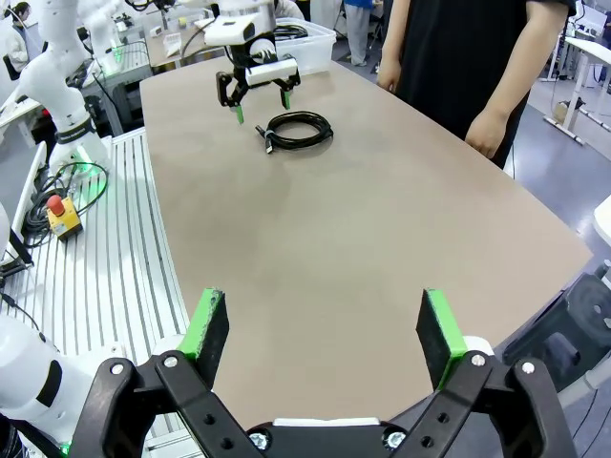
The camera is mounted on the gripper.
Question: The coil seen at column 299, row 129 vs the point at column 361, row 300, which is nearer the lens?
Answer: the point at column 361, row 300

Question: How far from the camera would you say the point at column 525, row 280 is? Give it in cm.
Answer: 41.6 cm.

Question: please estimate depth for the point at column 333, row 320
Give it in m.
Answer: Its depth is about 0.396 m.

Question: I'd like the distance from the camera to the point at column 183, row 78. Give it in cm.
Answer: About 98.2 cm.

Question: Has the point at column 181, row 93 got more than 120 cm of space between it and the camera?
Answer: Nope.

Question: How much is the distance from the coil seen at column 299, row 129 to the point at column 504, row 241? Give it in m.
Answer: Around 0.456 m, point to point.

